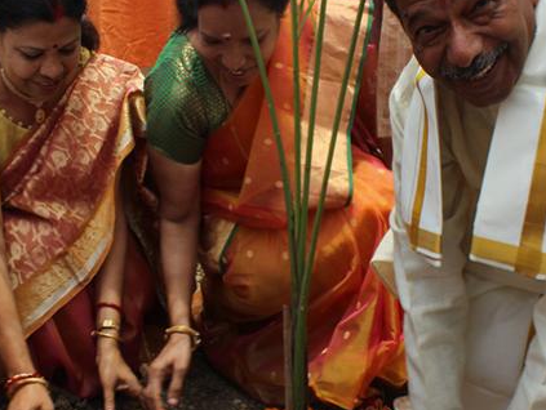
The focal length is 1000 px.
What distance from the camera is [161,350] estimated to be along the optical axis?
290 cm

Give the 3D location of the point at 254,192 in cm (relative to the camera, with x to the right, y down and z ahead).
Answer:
(-5, -4, 292)

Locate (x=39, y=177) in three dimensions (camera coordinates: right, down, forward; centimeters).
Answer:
(-67, -8, 287)

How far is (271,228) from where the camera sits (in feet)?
9.68

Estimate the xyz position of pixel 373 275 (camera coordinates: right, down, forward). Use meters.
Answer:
(0.29, 0.20, 2.88)

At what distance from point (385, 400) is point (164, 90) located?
3.64 ft

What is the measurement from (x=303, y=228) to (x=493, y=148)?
402 millimetres

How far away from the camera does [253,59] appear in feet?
9.13

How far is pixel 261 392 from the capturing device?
9.53 ft

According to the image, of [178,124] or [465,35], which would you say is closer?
[465,35]

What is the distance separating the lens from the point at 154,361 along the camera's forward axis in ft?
8.84

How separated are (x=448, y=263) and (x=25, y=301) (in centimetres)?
125

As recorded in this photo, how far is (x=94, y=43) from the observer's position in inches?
118

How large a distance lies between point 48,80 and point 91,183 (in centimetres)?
33

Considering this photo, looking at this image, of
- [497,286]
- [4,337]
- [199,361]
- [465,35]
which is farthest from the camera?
[199,361]

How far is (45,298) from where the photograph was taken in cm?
281

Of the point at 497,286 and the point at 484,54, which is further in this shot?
the point at 497,286

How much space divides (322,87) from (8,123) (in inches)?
37.1

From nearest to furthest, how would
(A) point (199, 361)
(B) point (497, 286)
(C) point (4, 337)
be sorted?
(B) point (497, 286) → (C) point (4, 337) → (A) point (199, 361)

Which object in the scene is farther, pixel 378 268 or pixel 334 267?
pixel 334 267

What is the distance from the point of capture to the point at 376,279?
2.88m

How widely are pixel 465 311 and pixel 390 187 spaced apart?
841 mm

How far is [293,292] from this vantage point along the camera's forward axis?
2.02 metres
